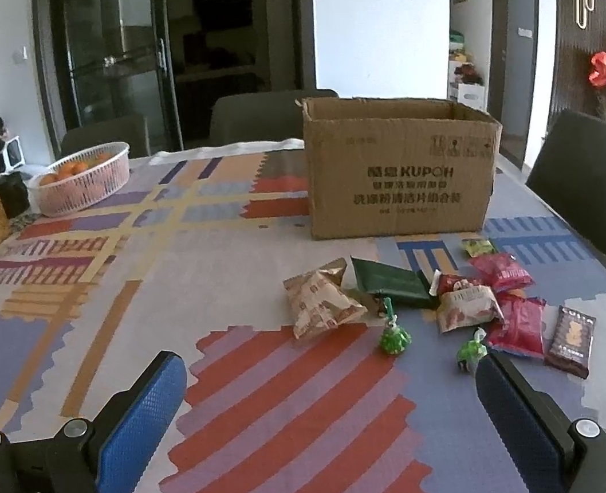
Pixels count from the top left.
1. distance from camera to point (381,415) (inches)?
9.0 in
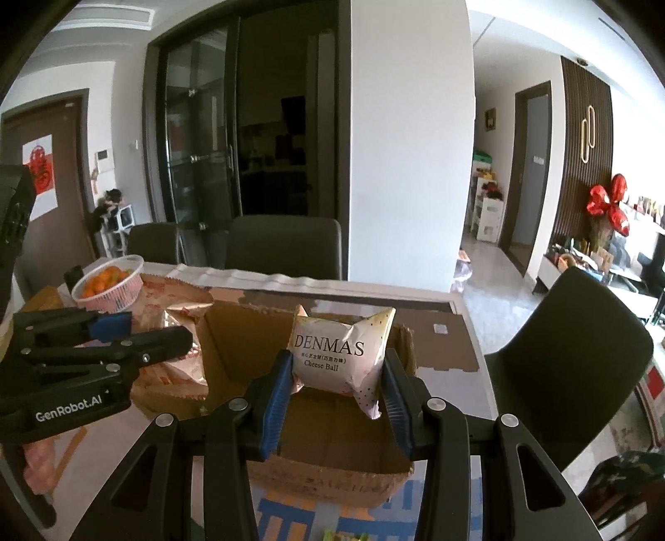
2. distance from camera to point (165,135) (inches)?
51.6 in
